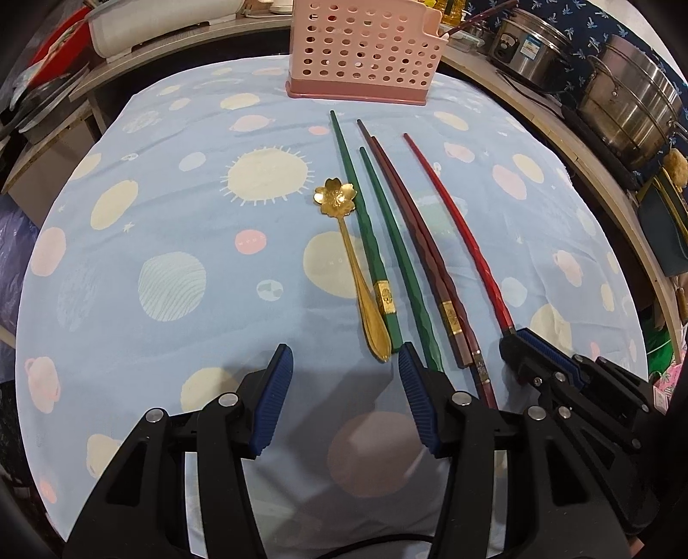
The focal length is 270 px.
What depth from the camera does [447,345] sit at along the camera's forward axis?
0.140m

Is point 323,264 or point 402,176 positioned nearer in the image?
point 323,264

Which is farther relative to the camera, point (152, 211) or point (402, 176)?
point (402, 176)

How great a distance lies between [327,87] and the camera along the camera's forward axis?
0.819ft

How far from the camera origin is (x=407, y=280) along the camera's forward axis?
154 mm

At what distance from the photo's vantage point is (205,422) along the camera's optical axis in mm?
63

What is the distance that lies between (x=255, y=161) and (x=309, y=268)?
4.27 inches

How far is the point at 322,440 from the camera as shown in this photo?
10.9 cm

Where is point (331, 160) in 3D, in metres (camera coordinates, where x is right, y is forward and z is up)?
(-0.010, 0.199, 0.095)

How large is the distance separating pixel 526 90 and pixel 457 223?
0.686m

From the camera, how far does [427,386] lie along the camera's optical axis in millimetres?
85

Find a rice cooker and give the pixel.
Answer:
(529,43)

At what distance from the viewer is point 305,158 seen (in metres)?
0.196

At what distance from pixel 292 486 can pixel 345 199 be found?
16.8cm

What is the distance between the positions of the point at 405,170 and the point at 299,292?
0.139m

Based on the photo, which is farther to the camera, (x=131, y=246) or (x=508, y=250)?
(x=508, y=250)

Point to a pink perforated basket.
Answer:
(366, 47)

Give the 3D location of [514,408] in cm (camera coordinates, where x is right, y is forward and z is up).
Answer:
(10.4, 12.4, -8.0)

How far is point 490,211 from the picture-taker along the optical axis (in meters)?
0.202
